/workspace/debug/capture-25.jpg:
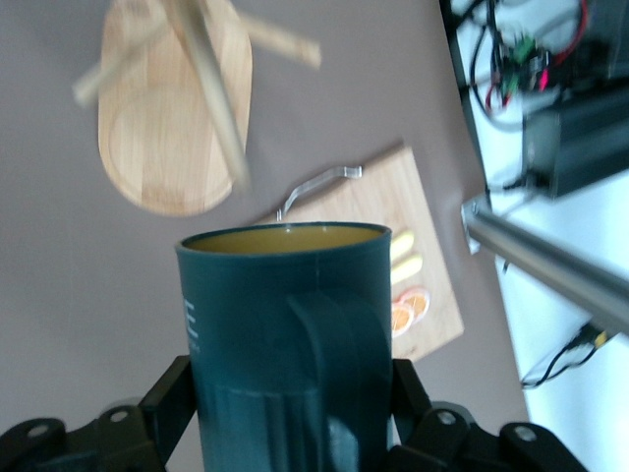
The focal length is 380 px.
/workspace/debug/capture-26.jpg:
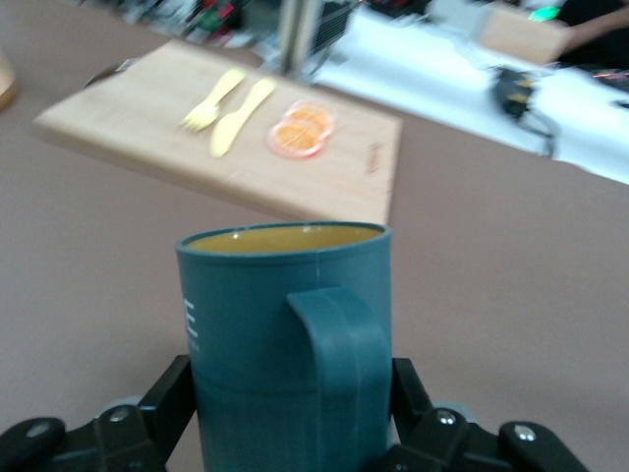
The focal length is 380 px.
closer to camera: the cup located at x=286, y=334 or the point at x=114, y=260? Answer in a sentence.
The cup located at x=286, y=334 is nearer.
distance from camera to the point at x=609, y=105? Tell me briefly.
Approximately 89.3 centimetres.
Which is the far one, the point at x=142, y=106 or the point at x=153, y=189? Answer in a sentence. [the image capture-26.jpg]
The point at x=142, y=106 is the farther one.
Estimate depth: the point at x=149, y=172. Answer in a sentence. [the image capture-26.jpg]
I'd say 34.4 centimetres.
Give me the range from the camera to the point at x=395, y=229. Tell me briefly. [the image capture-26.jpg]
36.7 centimetres, roughly.
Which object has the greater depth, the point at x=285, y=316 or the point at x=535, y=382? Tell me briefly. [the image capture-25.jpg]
The point at x=535, y=382, I'd say.
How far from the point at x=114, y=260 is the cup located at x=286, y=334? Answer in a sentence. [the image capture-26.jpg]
I'd say 21.3 centimetres.
